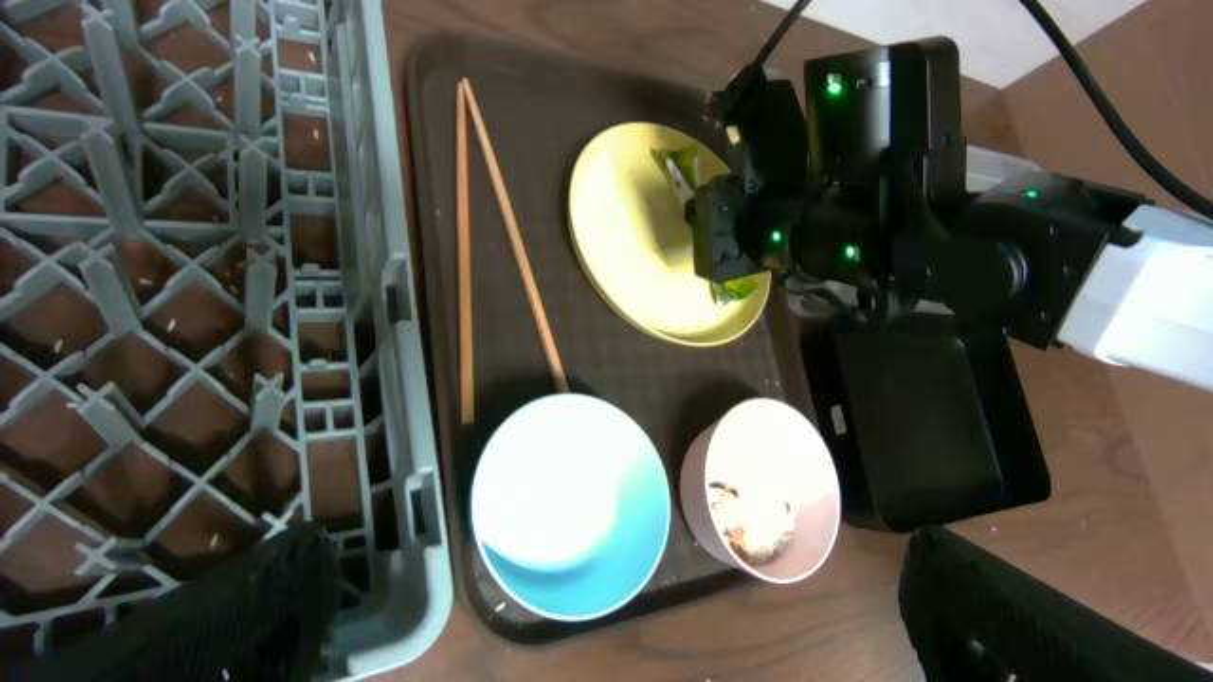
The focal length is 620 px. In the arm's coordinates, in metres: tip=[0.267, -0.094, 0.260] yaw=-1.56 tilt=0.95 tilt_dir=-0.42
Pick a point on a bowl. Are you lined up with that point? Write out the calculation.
Bowl: at (571, 484)
Spot straight below the gripper: (342, 576)
Error right in the picture ≈ 0.122 m
Error up in the picture ≈ 0.056 m
Picture right, in the arm's axes = (cos(yaw), sin(yaw)) = (cos(-1.56), sin(-1.56)) = (0.011, -1.000)
Picture up, in the arm's axes = (-sin(yaw), cos(yaw)) = (1.000, 0.011)
Move = error right * picture right + error up * picture up = 0.122 * (0.011, -1.000) + 0.056 * (1.000, 0.011) = (0.057, -0.121) m
Goal = tip + move = (0.267, -0.094) + (0.057, -0.121) = (0.324, -0.215) m
Length of the move = sqrt(0.057^2 + (-0.121)^2) = 0.134 m
Lined up (within 0.02 m)? 0.134 >= 0.02, so no
